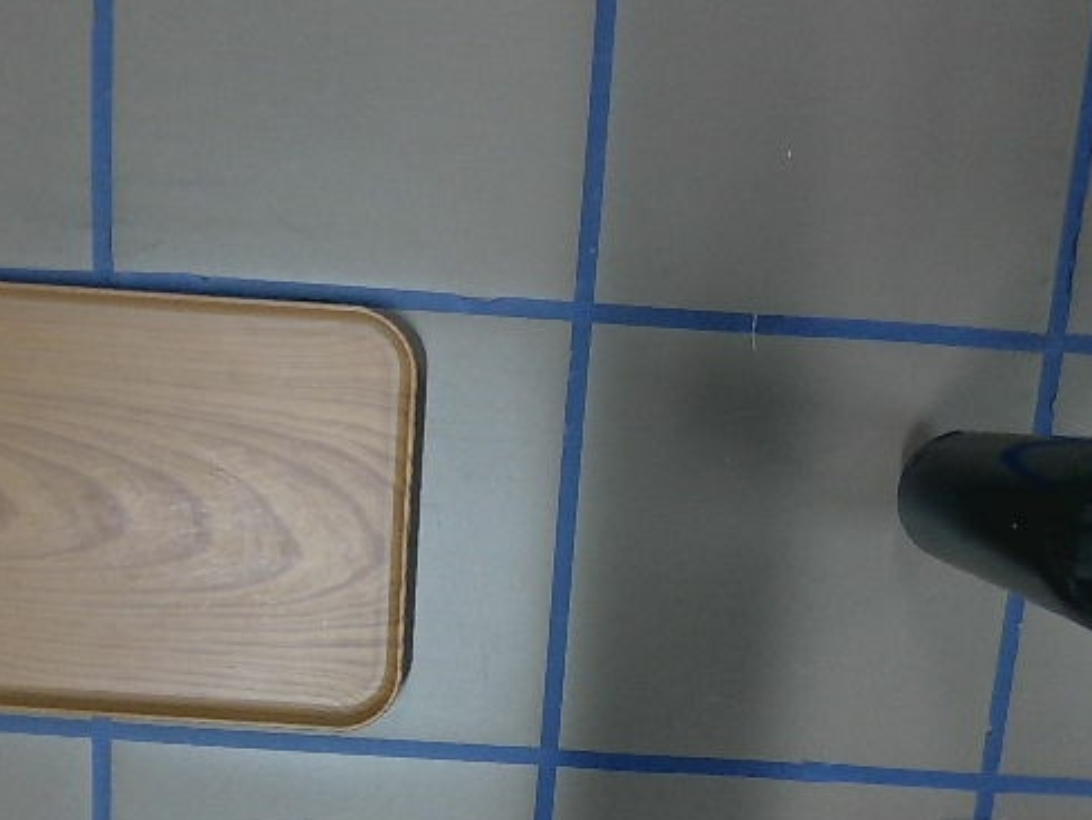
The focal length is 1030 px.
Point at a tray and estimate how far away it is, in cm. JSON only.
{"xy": [103, 499], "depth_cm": 53.4}
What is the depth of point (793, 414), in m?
0.532
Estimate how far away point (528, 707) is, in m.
0.556
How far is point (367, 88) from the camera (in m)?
0.506
